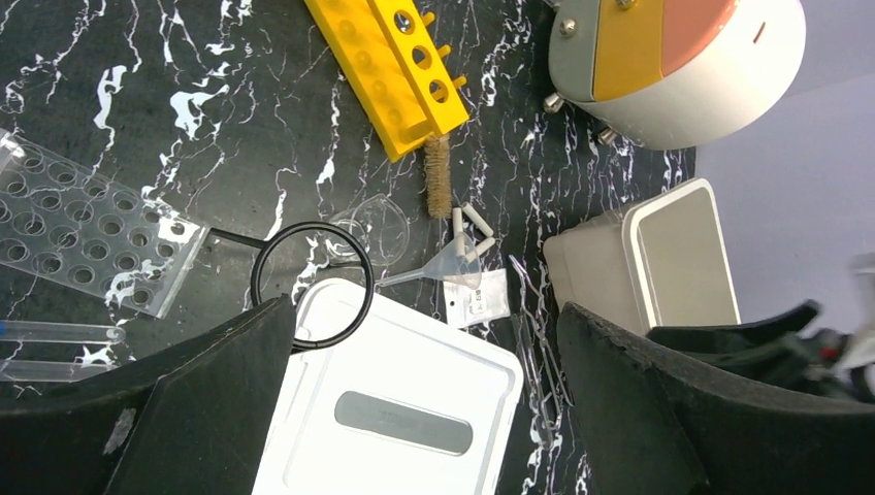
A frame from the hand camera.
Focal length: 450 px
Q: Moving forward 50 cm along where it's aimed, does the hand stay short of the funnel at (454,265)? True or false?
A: False
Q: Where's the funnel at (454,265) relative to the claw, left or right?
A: right
